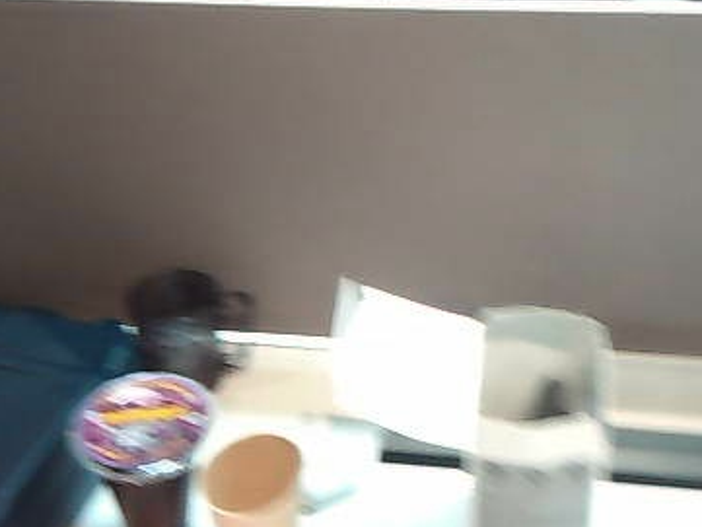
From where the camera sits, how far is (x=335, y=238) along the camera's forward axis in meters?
0.775

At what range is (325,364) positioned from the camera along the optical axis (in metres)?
0.847

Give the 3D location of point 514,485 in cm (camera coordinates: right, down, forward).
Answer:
(9.8, 13.2, 53.1)

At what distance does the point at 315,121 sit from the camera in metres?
0.713

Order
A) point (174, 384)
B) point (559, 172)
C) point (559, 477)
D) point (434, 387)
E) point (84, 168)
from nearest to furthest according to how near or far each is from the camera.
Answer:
point (559, 477), point (434, 387), point (174, 384), point (559, 172), point (84, 168)

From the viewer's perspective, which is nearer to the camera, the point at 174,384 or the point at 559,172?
the point at 174,384

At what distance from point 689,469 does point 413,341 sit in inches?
11.43

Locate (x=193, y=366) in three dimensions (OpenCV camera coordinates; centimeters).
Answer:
(-13.7, 8.9, 77.8)

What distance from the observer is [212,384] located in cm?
82.3

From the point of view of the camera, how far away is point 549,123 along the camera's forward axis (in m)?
0.678

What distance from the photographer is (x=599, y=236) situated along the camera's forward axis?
0.727 m

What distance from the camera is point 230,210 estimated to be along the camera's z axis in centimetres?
77.8

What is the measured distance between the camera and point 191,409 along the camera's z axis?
63.9 cm

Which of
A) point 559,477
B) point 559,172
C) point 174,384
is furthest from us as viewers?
point 559,172

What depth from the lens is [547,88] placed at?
0.663 metres

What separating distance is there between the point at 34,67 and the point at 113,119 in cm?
7.5

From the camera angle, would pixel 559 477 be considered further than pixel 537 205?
No

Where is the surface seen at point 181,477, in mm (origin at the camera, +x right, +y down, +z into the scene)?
(-118, 149, 629)

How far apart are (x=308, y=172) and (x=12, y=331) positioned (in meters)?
0.288

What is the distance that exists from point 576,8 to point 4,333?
1.765ft

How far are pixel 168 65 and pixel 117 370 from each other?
250 mm

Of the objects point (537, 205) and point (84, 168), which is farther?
point (84, 168)

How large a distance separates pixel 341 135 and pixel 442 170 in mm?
88
